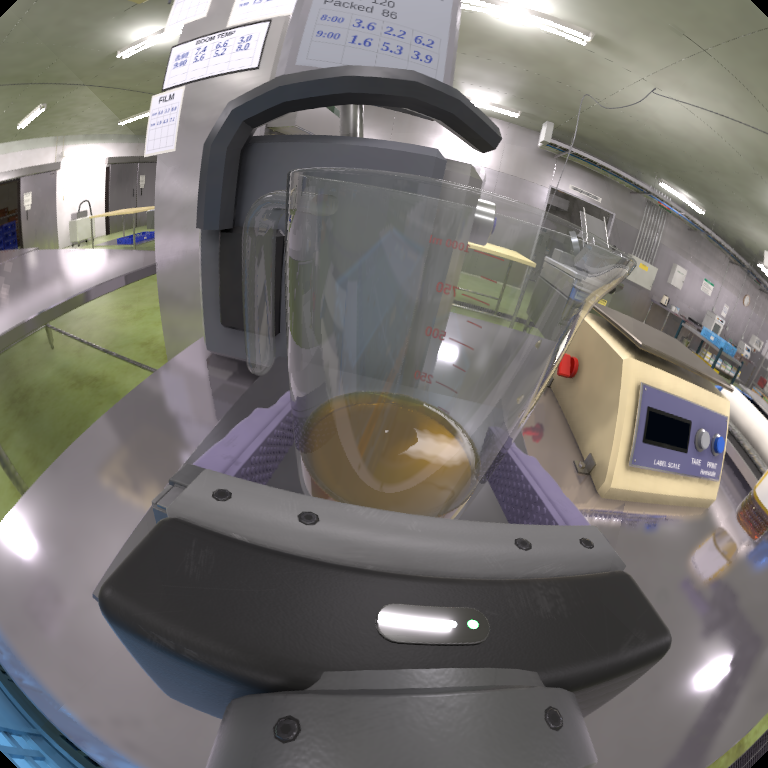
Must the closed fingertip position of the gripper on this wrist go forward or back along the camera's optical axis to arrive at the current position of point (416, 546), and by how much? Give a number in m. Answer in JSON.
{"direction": "back", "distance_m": 0.123}

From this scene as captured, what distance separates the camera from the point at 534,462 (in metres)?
0.139

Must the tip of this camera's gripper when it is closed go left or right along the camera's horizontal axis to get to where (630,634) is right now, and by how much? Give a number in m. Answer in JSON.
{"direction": "right", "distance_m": 0.041}

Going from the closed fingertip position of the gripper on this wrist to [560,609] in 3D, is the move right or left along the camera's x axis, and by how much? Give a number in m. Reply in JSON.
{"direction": "right", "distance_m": 0.027}

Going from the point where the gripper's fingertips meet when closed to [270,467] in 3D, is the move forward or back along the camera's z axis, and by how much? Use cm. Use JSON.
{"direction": "back", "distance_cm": 5.7}

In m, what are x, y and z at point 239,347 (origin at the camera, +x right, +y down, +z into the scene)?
(-0.176, -0.044, 0.361)

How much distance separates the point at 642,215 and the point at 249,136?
7128 mm

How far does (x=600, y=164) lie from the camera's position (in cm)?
342.9

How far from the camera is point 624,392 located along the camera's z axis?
1.048ft

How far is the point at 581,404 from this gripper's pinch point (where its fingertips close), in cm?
36.7

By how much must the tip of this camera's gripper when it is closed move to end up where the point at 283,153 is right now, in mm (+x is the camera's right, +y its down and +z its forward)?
(-102, -246, 55)

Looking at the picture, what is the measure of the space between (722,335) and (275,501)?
977.5 cm

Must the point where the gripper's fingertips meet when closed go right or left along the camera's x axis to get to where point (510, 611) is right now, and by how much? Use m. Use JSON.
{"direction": "right", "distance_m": 0.016}

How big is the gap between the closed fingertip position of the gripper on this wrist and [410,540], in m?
0.121

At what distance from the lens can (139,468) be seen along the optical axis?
0.244 m

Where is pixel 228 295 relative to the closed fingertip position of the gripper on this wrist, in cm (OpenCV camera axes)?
(-17.8, -12.4, 13.2)

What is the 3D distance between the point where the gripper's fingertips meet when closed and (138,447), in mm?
281

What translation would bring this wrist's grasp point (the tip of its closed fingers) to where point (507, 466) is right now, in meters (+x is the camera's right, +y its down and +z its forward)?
(0.053, 0.014, -0.040)

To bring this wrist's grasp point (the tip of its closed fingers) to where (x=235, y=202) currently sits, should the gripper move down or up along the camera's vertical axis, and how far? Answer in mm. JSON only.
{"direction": "up", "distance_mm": 210}

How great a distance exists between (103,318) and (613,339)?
11.007 ft
